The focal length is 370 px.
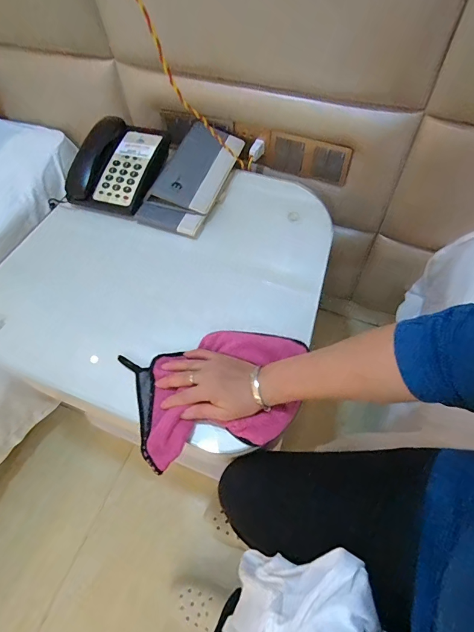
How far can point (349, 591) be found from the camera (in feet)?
1.295

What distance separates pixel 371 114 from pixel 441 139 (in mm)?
130

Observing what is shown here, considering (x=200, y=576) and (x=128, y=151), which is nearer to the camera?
(x=128, y=151)

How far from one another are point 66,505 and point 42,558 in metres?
0.128

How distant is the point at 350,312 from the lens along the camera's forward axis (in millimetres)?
1226

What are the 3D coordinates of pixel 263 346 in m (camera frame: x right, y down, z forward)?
(0.040, 0.047, 0.572)

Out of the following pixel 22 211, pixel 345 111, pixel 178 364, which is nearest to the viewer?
pixel 178 364

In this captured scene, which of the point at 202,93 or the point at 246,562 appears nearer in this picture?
the point at 246,562

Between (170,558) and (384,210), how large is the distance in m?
1.010

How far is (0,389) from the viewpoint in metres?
0.874

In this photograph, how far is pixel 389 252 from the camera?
93.0 cm

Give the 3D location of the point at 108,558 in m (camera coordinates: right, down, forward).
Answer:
(-0.334, 0.629, 0.969)

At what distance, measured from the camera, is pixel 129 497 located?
1.017 meters

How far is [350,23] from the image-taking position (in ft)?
2.336

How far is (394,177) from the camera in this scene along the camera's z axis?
76.9 centimetres

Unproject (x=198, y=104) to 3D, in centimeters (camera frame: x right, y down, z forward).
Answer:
(-8.1, -44.8, 79.0)

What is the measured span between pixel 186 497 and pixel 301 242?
748mm

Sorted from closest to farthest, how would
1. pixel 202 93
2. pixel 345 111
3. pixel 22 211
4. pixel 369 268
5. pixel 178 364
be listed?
pixel 178 364
pixel 345 111
pixel 202 93
pixel 22 211
pixel 369 268

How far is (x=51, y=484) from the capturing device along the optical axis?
104.9cm

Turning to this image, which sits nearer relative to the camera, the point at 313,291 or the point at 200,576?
the point at 313,291

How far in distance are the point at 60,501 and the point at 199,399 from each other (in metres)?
0.796

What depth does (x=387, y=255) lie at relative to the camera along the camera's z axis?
939 millimetres

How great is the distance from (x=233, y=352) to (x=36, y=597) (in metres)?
0.891
